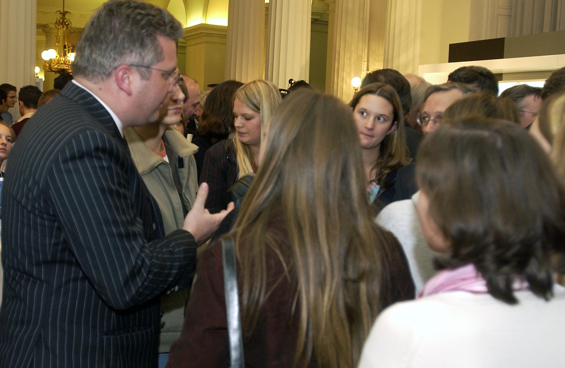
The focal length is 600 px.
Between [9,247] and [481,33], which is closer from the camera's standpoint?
[9,247]

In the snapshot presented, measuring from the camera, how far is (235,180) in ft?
10.6

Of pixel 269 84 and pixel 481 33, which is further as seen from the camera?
pixel 481 33

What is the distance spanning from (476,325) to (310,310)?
0.36 meters

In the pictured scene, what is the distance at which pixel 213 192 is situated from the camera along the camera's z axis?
3237mm

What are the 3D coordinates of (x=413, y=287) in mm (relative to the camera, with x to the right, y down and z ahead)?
(306, 244, 1449)

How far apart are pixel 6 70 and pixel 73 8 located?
56.0 feet

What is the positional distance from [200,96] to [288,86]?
2.41 m

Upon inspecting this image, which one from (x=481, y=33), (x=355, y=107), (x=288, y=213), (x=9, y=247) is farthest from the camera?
(x=481, y=33)

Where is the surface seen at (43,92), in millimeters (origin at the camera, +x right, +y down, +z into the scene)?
(-2445, -933, 6013)

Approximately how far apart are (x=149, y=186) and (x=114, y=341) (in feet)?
2.66

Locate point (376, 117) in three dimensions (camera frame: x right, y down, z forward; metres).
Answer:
(0.43, -0.31, 2.81)

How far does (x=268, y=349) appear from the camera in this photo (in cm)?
128

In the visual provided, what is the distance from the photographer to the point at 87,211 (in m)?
1.40

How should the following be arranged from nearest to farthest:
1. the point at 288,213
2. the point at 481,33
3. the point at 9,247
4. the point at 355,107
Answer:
the point at 288,213 → the point at 9,247 → the point at 355,107 → the point at 481,33

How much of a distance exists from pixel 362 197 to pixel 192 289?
423 millimetres

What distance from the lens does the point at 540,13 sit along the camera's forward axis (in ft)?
33.7

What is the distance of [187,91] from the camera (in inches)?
156

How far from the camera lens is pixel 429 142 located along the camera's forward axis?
110cm

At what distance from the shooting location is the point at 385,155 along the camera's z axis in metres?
2.92

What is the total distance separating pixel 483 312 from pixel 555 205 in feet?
0.71

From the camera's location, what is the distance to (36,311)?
1.51 meters

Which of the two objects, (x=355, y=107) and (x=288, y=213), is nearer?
(x=288, y=213)
